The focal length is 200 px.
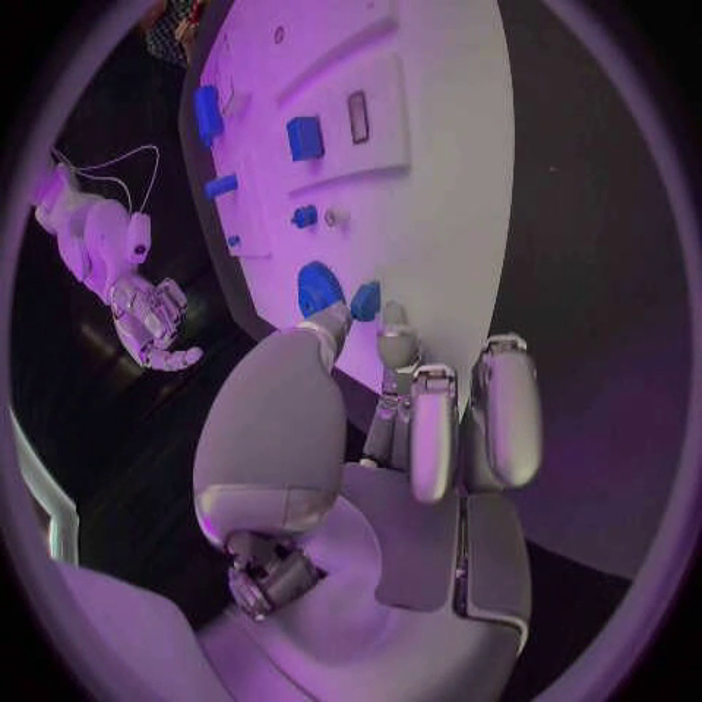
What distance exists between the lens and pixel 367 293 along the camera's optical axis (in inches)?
5.34

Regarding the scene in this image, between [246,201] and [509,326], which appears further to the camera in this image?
[246,201]

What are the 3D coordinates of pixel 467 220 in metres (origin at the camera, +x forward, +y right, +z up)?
(0.082, 0.057, 0.053)

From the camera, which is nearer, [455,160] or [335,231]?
[455,160]

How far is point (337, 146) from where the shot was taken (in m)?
0.10

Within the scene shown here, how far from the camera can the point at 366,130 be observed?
0.08 metres

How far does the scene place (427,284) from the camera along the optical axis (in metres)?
0.12

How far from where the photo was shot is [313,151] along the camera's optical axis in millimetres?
101

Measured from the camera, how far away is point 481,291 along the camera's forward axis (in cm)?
9.5

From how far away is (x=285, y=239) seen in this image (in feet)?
0.64

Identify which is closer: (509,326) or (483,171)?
(483,171)

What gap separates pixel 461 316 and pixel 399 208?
0.209 feet

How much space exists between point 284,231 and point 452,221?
0.552 ft

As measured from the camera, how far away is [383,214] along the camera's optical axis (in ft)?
0.37

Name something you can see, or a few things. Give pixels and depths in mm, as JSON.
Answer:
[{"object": "peg", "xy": [367, 300], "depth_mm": 136}, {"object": "disc", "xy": [321, 285], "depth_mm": 169}]

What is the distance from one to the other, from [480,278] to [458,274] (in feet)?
0.04

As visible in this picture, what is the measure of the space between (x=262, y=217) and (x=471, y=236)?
21.7cm

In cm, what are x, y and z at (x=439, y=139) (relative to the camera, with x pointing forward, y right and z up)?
(6.9, 4.1, 8.0)
